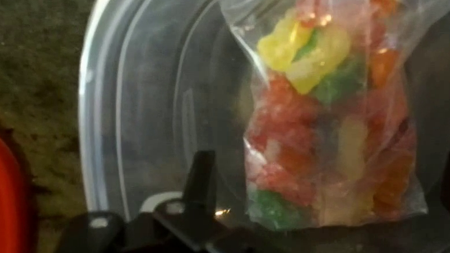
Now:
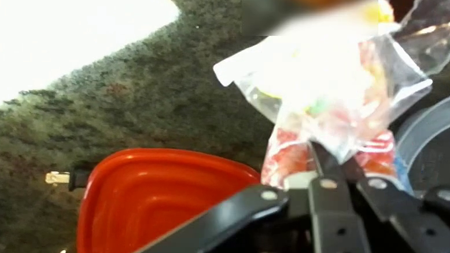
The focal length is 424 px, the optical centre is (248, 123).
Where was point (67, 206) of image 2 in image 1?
out of view
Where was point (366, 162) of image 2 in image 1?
moved
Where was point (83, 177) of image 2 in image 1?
out of view
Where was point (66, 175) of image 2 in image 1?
out of view
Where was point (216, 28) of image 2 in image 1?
out of view
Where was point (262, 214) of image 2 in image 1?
on the gripper
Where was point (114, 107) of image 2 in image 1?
out of view
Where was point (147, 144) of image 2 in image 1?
out of view
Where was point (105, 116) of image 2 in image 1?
out of view
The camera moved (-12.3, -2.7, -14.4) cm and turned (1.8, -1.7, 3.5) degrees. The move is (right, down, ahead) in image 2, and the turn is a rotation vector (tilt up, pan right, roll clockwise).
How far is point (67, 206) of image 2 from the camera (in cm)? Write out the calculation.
Same point in image 1: out of view, so can't triangulate
Estimated depth ≈ 36.7 cm
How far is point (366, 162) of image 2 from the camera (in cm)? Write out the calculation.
Same point in image 1: it moved, so can't triangulate
Estimated depth ≈ 14.8 cm
